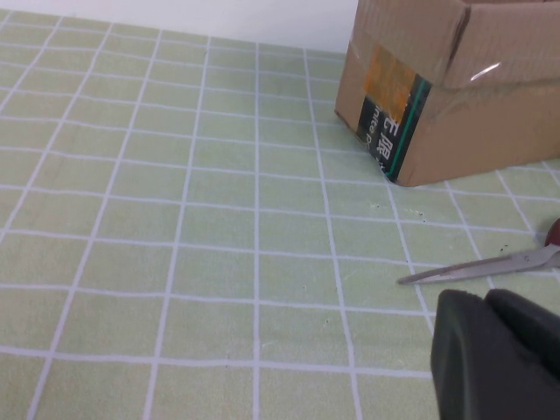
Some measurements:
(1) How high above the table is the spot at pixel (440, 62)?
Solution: Its height is 9.6 centimetres.
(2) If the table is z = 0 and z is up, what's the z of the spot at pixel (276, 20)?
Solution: Its height is 2.4 centimetres.
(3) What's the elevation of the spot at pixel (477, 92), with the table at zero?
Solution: Its height is 7.5 centimetres.
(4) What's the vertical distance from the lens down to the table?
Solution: The camera is at 22.5 centimetres.
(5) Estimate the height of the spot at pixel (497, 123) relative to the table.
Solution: It's 4.7 centimetres up.
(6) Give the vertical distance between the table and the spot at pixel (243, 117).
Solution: Its height is 0.0 centimetres.
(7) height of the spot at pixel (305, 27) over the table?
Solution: Its height is 2.1 centimetres.
